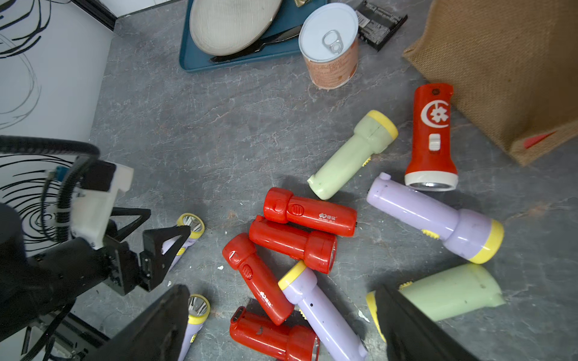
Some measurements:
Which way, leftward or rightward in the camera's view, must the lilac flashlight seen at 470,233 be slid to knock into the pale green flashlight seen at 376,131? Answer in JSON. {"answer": "leftward"}
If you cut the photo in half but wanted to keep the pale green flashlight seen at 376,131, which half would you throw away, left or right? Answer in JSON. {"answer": "left"}
